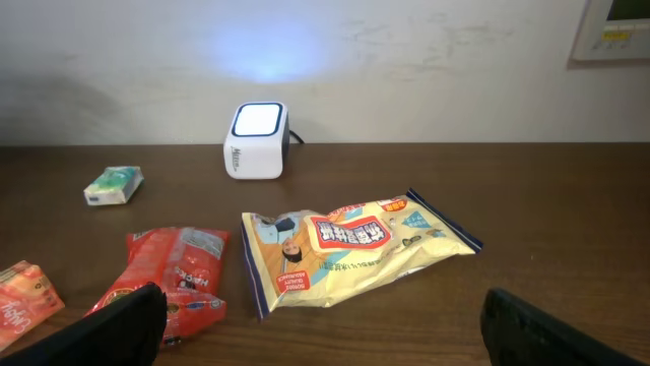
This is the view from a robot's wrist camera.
If a line-scan sensor read this frame column by column starting from the left edge, which would it capture first, the orange packet @ (30, 301) or the red snack packet @ (175, 253)?
the orange packet
After rotating the image 180 degrees, is the orange packet @ (30, 301) on the right or left of the red snack packet @ (175, 253)?
right
